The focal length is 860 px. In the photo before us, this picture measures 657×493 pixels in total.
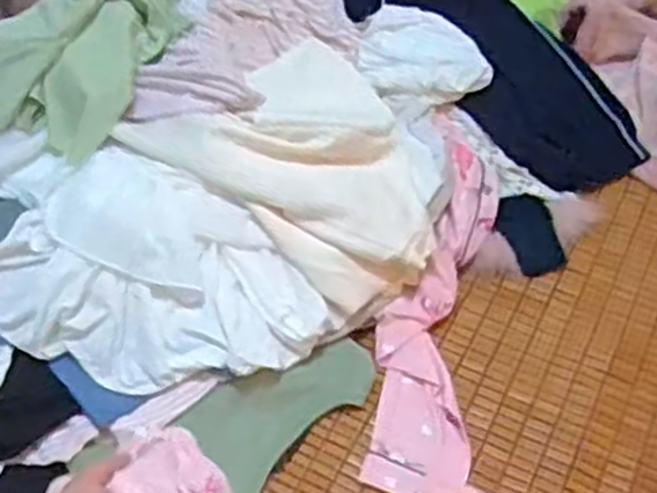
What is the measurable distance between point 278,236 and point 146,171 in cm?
18.4

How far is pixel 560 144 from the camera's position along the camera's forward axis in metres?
1.361

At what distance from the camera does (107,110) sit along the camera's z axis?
1111 millimetres

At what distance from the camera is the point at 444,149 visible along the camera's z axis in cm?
118.4

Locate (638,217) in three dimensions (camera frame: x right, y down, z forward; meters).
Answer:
(0.441, -0.041, 1.251)

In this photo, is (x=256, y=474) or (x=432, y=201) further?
(x=432, y=201)

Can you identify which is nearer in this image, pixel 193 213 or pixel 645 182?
pixel 193 213

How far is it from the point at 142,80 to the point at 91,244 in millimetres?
244

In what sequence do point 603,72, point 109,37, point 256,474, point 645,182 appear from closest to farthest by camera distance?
point 256,474, point 109,37, point 645,182, point 603,72

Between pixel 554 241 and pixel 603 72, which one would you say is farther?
pixel 603 72

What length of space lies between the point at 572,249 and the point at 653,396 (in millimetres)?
239

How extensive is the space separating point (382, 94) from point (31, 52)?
48.1cm

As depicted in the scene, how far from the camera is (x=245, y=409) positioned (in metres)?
0.995

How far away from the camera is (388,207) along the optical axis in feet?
3.481

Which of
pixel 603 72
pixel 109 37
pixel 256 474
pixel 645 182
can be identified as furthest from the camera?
pixel 603 72

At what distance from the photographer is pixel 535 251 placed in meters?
1.181

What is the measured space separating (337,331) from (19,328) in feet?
1.253

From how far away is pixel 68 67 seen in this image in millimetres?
1122

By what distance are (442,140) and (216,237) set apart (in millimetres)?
360

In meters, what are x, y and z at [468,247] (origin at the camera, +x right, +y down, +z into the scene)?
(0.187, 0.001, 1.168)

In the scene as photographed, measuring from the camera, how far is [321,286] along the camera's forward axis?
104.4cm

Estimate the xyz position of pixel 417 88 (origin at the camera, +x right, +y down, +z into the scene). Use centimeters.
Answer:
(12.6, -22.3, 122.6)

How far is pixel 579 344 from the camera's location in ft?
3.625
